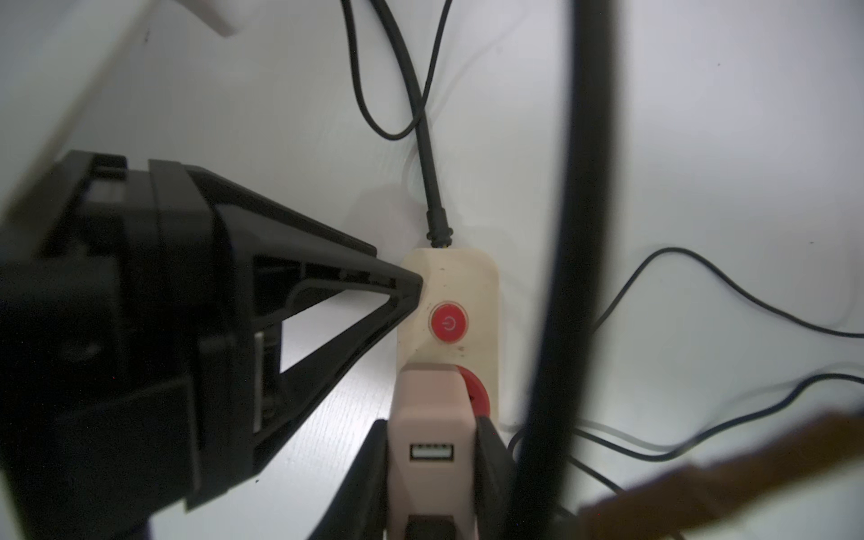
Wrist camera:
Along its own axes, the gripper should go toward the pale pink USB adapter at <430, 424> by 0 millimetres to the right and 18 millimetres up.
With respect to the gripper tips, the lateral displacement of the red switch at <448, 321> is 8 millimetres to the right.
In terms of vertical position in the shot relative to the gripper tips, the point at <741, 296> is further up.
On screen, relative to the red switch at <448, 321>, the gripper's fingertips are lower.
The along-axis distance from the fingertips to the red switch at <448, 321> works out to 48 millimetres.
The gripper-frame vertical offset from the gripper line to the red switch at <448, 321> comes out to 6 millimetres up.
